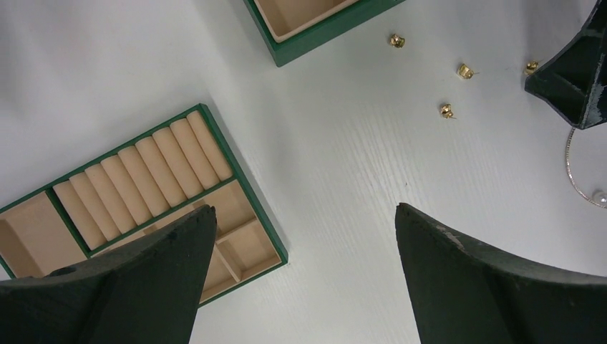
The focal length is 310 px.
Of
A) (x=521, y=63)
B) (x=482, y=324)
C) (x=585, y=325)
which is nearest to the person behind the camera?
(x=585, y=325)

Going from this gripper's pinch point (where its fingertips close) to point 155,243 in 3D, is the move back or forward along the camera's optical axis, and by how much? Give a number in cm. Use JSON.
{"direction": "back", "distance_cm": 5.4}

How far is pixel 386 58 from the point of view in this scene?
275mm

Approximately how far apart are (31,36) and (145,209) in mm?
175

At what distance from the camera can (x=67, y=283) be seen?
0.061 m

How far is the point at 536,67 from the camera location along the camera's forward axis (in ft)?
0.919

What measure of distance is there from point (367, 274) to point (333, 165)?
112mm

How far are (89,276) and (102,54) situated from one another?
26.7 cm

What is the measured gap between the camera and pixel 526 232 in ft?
0.988

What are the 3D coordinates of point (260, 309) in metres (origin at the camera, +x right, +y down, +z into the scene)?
(-0.047, 0.132, 0.299)

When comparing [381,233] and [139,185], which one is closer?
[139,185]

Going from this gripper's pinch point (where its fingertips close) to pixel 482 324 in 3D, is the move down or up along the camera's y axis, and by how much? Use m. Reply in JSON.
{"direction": "down", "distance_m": 0.018}

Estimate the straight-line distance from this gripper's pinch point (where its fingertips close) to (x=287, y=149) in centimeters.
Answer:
13.9

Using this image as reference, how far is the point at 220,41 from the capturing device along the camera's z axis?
0.267 m

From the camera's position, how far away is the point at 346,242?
0.295m

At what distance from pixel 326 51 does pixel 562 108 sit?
193mm

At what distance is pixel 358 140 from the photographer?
28.3cm

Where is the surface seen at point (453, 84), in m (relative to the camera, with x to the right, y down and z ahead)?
(0.132, -0.080, 0.280)

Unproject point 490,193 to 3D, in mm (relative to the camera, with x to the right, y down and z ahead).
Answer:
(175, 20, 295)

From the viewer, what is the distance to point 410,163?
0.288m

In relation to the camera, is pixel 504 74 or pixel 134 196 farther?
pixel 504 74

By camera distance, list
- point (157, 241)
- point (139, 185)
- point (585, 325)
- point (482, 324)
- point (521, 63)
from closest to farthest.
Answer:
point (585, 325)
point (482, 324)
point (157, 241)
point (139, 185)
point (521, 63)

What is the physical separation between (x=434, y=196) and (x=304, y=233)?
0.419ft

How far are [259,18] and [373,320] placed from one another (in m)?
0.287

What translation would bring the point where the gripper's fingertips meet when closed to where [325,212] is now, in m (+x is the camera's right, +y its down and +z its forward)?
(0.018, 0.018, 0.141)

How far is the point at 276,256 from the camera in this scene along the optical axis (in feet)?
0.930
